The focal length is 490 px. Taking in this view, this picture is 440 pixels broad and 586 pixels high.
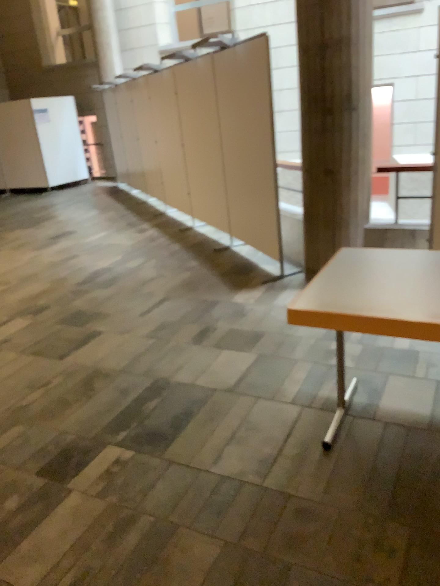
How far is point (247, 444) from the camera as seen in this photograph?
2322 millimetres

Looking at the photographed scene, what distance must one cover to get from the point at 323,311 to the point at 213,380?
119cm

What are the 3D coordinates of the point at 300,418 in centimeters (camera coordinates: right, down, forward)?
(40, 64, 247)

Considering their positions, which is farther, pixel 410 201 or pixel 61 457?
pixel 410 201

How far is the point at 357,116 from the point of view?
3.56 metres

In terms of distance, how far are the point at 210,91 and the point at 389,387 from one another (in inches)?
141

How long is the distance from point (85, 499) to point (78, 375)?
111 cm

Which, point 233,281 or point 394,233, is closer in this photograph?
point 394,233

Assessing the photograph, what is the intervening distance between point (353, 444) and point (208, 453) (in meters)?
0.66

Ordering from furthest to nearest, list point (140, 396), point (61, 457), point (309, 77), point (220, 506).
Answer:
point (309, 77), point (140, 396), point (61, 457), point (220, 506)

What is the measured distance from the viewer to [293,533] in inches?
71.7

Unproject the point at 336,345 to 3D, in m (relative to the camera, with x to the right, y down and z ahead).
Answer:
(0.57, 0.27, 2.44)

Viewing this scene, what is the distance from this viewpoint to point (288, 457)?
2209 mm

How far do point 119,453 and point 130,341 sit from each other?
124 centimetres

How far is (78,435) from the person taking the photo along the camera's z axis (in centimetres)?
251

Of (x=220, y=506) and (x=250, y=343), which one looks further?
(x=250, y=343)

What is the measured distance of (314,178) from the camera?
386 centimetres

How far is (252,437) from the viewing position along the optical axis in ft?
7.77

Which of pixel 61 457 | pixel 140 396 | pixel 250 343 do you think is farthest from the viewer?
pixel 250 343

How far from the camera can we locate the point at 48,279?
494 cm

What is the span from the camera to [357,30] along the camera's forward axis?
3.38m

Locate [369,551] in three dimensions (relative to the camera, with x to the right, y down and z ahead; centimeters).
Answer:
(52, 91, 172)

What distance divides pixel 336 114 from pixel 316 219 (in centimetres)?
81
